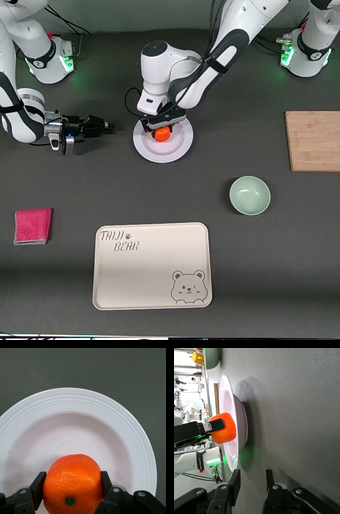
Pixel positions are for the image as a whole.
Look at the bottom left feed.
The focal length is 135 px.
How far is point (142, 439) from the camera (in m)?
0.175
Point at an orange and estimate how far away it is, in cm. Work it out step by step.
Position in the image: (71, 484)
Edges: (43, 484), (101, 484)
Apparent size = 101 - 43 = 58 px
True size ≈ 5.7 cm
Distance from the camera = focal length × true size / apparent size = 135 × 5.7 / 58 = 13.3 cm
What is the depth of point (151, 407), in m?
0.214
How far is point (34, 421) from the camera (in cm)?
16.8
